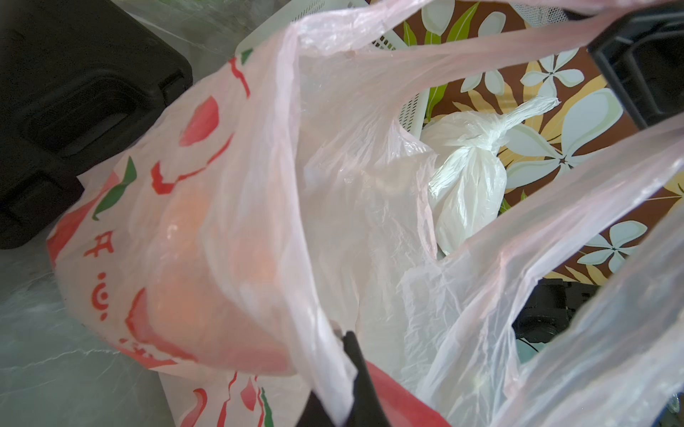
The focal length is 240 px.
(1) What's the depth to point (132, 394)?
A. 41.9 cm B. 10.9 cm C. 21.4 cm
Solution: C
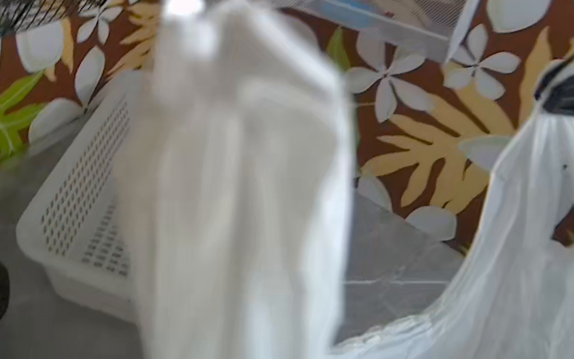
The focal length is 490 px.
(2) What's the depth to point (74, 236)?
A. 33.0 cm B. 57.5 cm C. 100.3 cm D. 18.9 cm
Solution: B
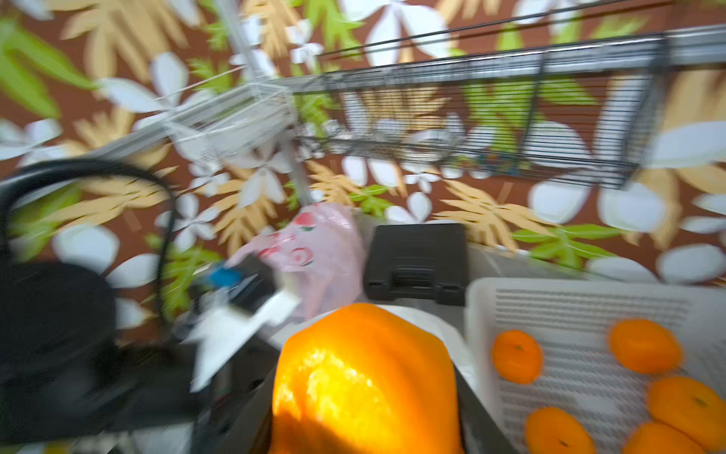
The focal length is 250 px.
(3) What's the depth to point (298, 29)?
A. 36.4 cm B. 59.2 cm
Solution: B
